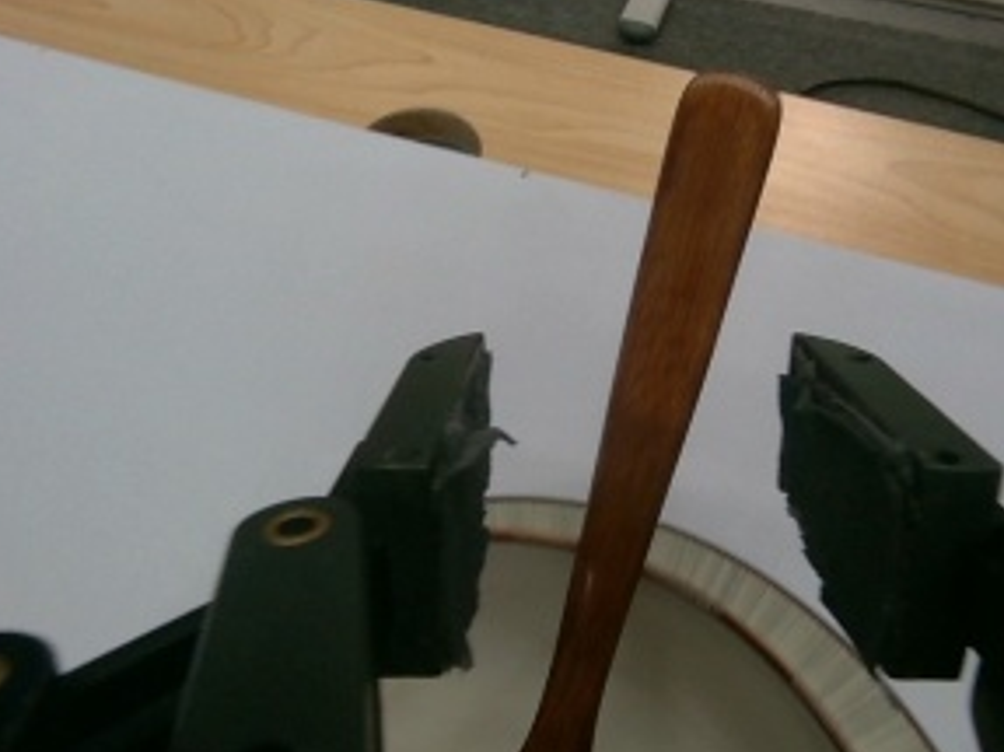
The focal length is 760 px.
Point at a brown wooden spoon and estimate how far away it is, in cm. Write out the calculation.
Position in the image: (725, 127)
Edges: (607, 419), (685, 440)
Size in the image = sqrt((685 - 607)^2 + (440 - 419)^2) = 81 px
Real size ≈ 1.2 cm
Distance = focal length * real size / size in the image = 760 * 1.2 / 81 = 11.3 cm
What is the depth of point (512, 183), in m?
0.26
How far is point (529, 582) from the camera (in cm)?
11.8
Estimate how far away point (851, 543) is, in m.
0.08
